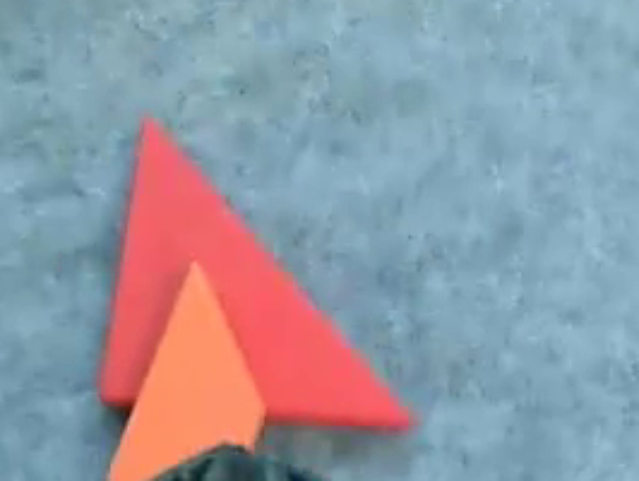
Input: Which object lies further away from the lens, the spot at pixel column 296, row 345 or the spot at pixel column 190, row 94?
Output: The spot at pixel column 190, row 94
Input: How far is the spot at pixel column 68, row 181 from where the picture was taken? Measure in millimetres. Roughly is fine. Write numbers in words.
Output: Two hundred fifty-nine millimetres
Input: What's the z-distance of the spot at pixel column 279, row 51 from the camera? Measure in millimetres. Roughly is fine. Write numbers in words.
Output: Two hundred sixty-nine millimetres
